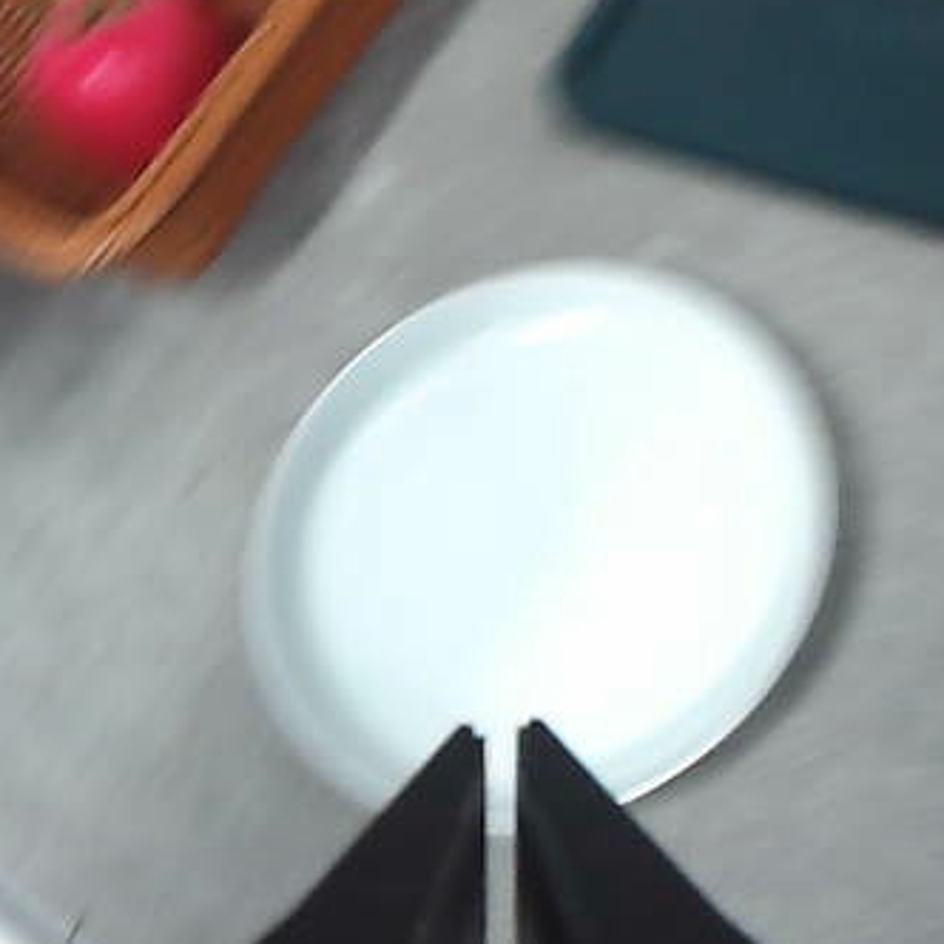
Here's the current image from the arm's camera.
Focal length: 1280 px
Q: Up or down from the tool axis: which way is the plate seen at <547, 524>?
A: down
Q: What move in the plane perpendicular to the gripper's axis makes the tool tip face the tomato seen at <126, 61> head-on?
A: left 142 millimetres, up 35 millimetres
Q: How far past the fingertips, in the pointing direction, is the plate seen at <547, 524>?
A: 267 millimetres
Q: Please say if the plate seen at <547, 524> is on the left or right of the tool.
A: right
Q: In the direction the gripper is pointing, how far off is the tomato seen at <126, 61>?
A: 416 millimetres
